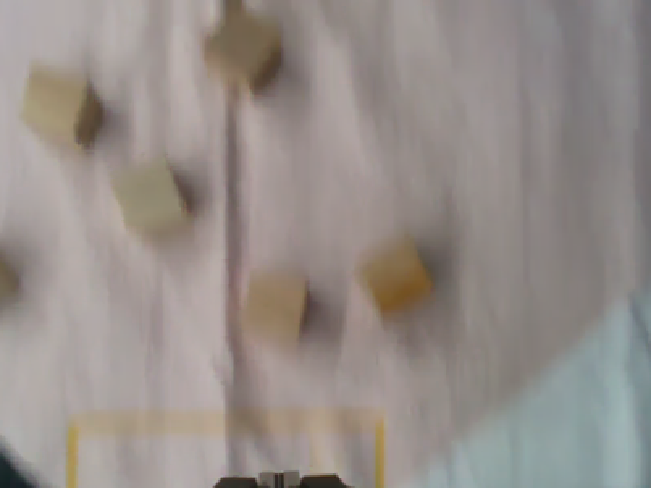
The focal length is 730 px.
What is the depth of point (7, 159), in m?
0.400
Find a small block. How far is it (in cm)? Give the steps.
Location: (149, 196)
Opposite edges: (137, 168), (162, 231)
Span in pixels = sqrt((162 - 137)^2 + (231 - 168)^2) = 68 px
Physical span: about 3.4 cm
Distance from the camera = focal length * physical span / span in pixels = 730 * 3.4 / 68 = 36.5 cm
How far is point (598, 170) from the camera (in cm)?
39.8
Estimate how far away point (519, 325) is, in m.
0.397
